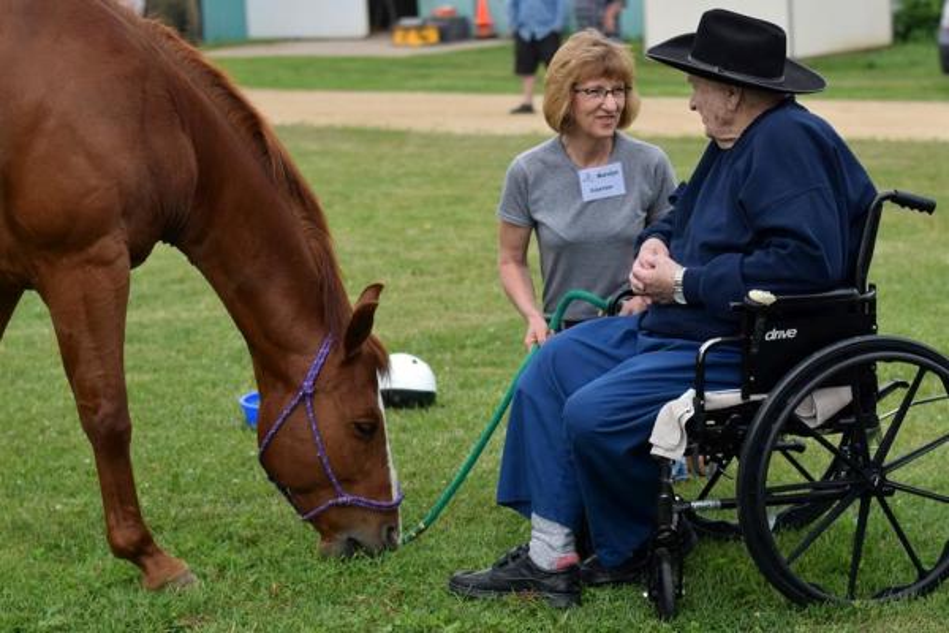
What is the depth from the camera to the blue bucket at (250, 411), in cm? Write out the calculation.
Edge pixels: (253, 390), (253, 428)
Real span across the line of sight ≈ 15.6 cm
Apparent span = 428 − 390 = 38 px
Focal length ≈ 1600 px
Distance from the camera = focal length × real span ÷ apparent span = 1600 × 15.6 ÷ 38 = 656.8 cm
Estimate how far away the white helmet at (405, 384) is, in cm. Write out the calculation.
Edge pixels: (380, 381), (436, 381)
Real span across the line of sight ≈ 23.8 cm
Apparent span = 436 − 380 = 56 px
Distance from the camera = focal length × real span ÷ apparent span = 1600 × 23.8 ÷ 56 = 680.0 cm
